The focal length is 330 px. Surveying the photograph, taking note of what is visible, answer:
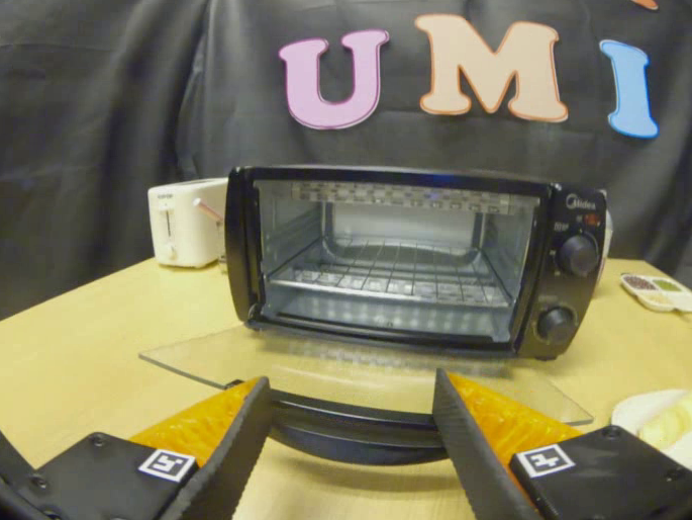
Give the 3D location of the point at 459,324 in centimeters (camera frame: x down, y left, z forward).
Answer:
(7.5, -11.4, 31.5)

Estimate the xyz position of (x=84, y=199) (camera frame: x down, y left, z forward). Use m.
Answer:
(-0.157, 0.627, 0.594)

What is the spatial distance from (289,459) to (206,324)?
0.234m

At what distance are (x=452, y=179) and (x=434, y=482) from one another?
25.5 cm

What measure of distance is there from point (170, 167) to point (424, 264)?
800 mm

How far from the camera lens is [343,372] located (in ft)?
0.959

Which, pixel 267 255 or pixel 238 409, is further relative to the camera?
pixel 267 255

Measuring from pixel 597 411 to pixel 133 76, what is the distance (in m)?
1.121

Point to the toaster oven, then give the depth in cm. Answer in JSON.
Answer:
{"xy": [414, 259], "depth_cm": 46.5}

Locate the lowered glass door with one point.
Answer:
(312, 364)

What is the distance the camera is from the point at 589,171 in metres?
0.600

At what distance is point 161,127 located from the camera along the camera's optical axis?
0.744 meters

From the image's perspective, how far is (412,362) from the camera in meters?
0.306

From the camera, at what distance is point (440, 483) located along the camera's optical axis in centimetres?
16.4

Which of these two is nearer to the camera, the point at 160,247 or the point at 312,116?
the point at 160,247

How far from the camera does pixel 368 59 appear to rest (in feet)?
2.154

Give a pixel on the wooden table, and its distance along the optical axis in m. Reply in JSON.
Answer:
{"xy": [91, 331], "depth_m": 0.324}

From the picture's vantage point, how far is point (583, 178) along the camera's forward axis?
24.09 inches

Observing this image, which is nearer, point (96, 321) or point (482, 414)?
point (482, 414)

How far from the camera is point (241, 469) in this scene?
0.088 meters
